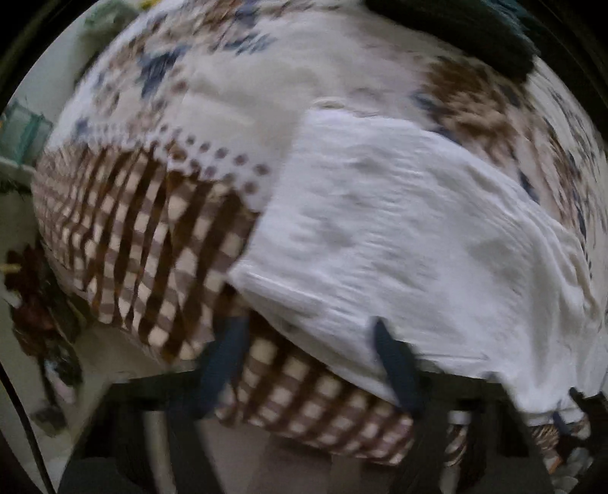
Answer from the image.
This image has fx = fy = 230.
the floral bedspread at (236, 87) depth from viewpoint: 0.217 metres
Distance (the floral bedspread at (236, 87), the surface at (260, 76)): 0.033 metres
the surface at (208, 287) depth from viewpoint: 0.202 metres
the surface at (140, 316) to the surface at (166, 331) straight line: 0.038 metres
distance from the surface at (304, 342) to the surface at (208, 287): 0.101 metres
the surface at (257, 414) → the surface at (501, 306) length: 0.275 metres
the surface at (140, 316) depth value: 0.202 metres
